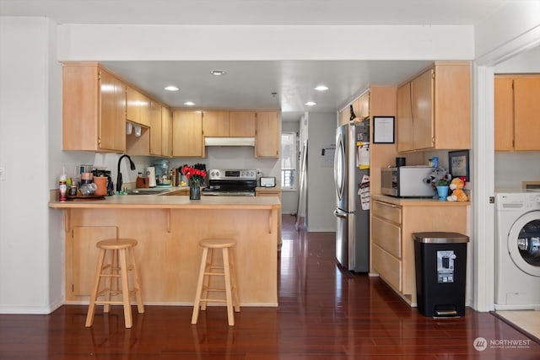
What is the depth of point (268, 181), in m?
6.09
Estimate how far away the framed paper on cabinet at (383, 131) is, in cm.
423.4
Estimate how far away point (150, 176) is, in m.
5.38
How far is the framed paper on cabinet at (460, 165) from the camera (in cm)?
339.1
